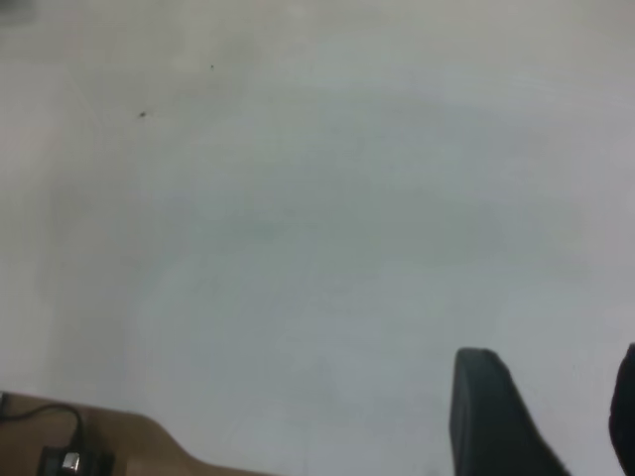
Q1. Quick one: depth of pixel (x=559, y=421)?
a. 89 cm
b. 28 cm
c. 60 cm
d. 41 cm
A1. d

Q2. what is distance of pixel (x=315, y=130) to the camera
a. 25 cm
b. 51 cm
c. 216 cm
d. 105 cm
A2. b

Q3. How much further away from here is pixel (x=266, y=26) than pixel (x=277, y=265)?
a. 5 cm
b. 9 cm
A3. b

Q4. Looking at this photo, what's the depth of pixel (x=617, y=38)?
a. 105 cm
b. 52 cm
A4. b

Q5. Range to pixel (x=603, y=221)?
a. 46 cm
b. 87 cm
A5. a

Q6. Find the distance between pixel (x=617, y=38) and pixel (x=559, y=421).
a. 21 cm
b. 33 cm
c. 13 cm
A6. b

